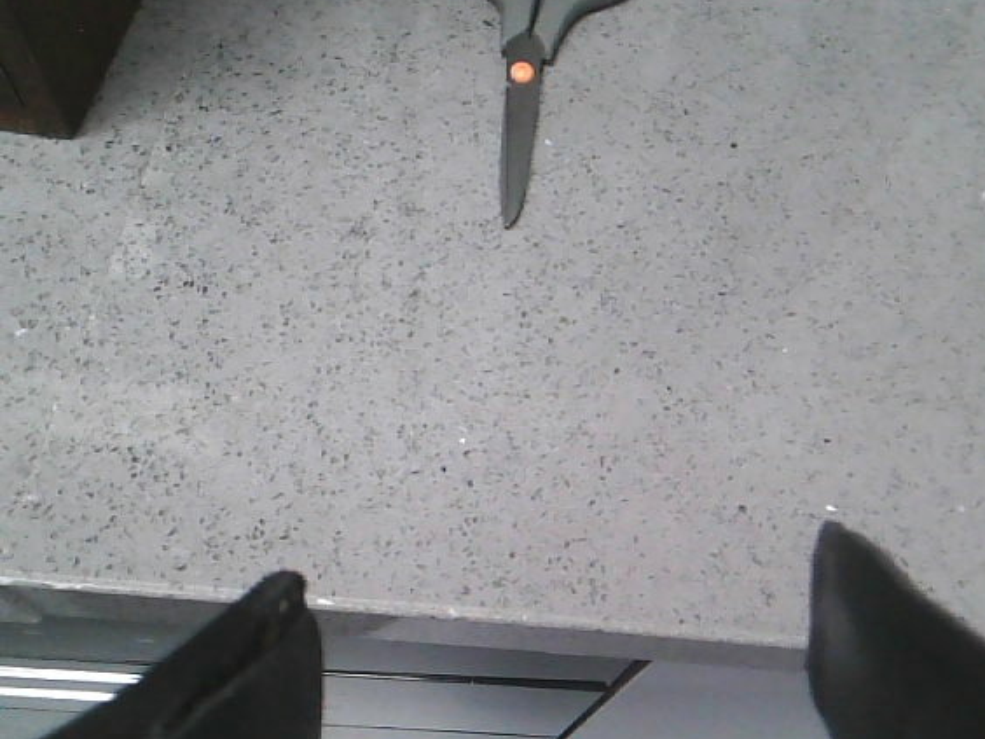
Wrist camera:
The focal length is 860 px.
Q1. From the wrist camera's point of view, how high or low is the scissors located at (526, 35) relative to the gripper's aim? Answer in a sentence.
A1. In the eye-in-hand camera, the up/down gap between the gripper's aim and the scissors located at (526, 35) is 8 centimetres up.

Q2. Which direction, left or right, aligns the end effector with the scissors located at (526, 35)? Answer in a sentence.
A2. Compared with the jaws, the scissors located at (526, 35) is off to the left.

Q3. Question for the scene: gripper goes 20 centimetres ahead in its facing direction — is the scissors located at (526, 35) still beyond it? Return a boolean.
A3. true

